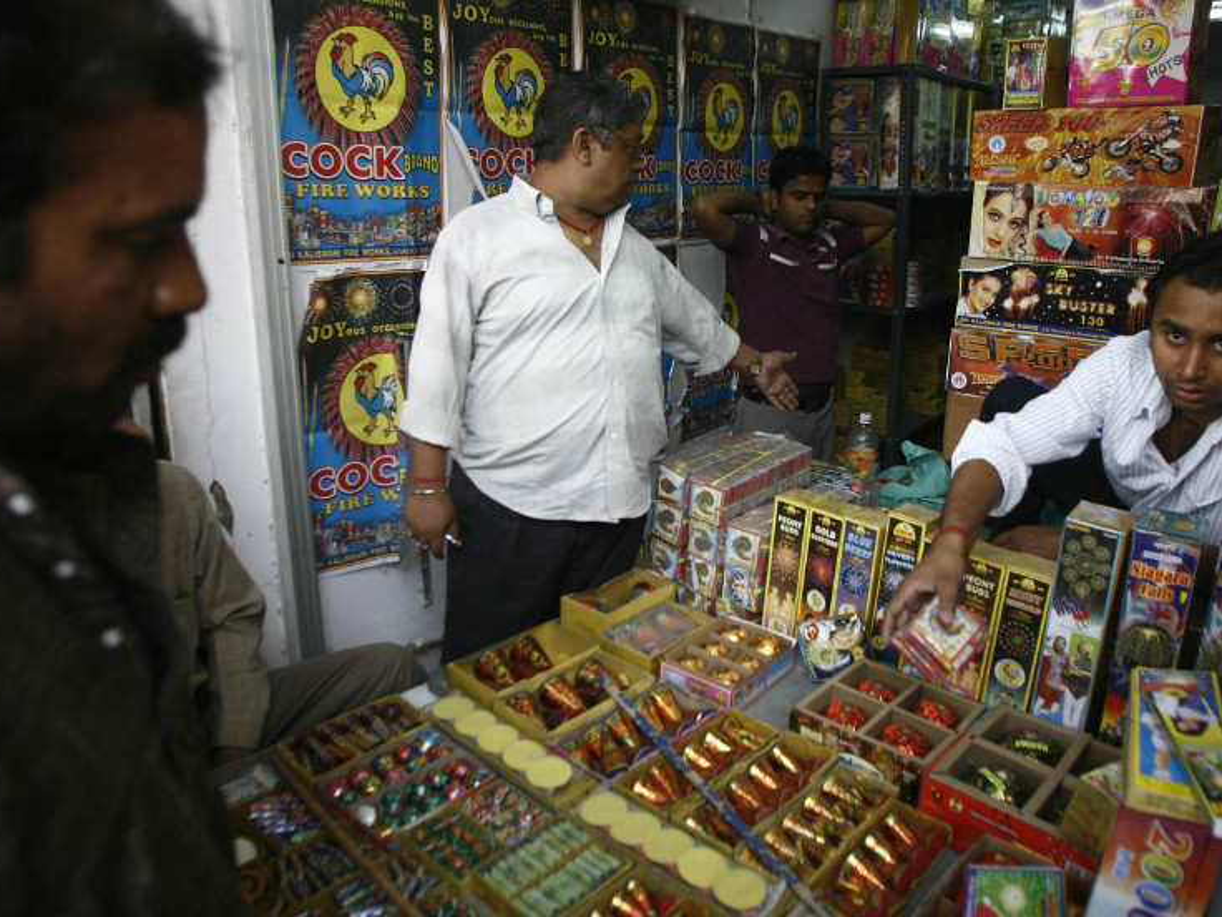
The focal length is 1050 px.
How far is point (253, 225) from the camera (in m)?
1.901
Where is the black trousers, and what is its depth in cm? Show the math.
Pixel: (522, 567)
Opposite edges: (449, 592), (645, 524)
Apparent span = √((645 - 449)² + (592 - 524)²) = 207 px
Actual span ≈ 39.2 cm
Depth = focal length × actual span / apparent span = 1050 × 39.2 / 207 = 198.8 cm
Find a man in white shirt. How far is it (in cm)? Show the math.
Pixel: (552, 372)
Opposite edges: (492, 642), (611, 78)
Apparent span = √((611 - 492)² + (642 - 78)²) = 576 px
Actual span ≈ 103.8 cm
Depth = focal length × actual span / apparent span = 1050 × 103.8 / 576 = 189.2 cm
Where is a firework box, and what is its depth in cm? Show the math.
Pixel: (1094, 145)
Opposite edges: (975, 145), (1214, 145)
Apparent span = 1214 - 975 = 239 px
Actual span ≈ 50.9 cm
Depth = focal length × actual span / apparent span = 1050 × 50.9 / 239 = 223.6 cm
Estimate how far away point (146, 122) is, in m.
0.719
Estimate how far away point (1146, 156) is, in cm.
217.6
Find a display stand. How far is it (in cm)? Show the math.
Pixel: (907, 226)
Opposite edges: (900, 459), (914, 63)
Apparent span = √((914 - 900)² + (459 - 63)²) = 396 px
Actual span ≈ 123.1 cm
Depth = focal length × actual span / apparent span = 1050 × 123.1 / 396 = 326.4 cm
